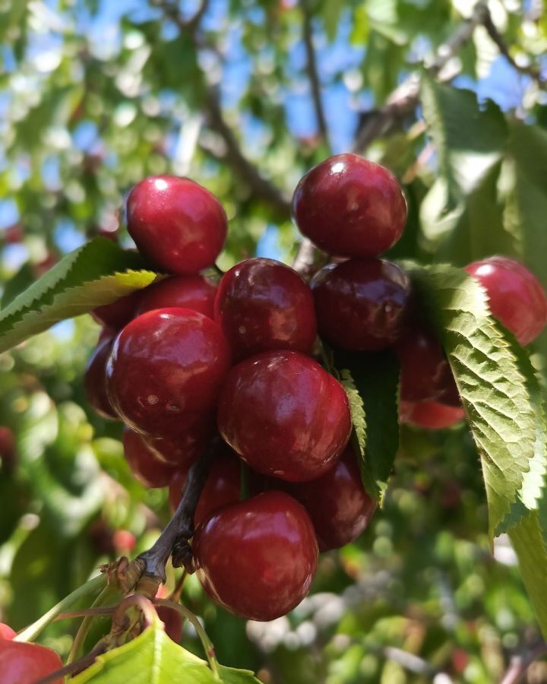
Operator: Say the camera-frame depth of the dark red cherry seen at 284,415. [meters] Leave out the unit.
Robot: 0.185
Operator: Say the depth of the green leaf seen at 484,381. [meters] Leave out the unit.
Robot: 0.195
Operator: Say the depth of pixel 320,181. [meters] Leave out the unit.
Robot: 0.218
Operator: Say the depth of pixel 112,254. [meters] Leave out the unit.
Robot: 0.218
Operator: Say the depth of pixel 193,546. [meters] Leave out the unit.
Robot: 0.189
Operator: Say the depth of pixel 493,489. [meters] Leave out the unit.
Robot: 0.189
